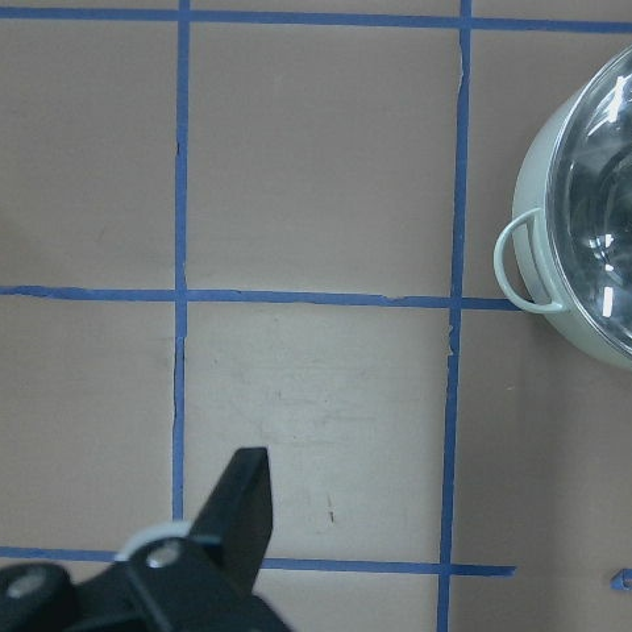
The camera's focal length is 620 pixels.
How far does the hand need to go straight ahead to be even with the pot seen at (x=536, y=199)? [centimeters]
27 cm
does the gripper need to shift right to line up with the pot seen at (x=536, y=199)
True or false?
true
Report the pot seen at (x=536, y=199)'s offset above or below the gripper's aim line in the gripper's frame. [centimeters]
6 cm up
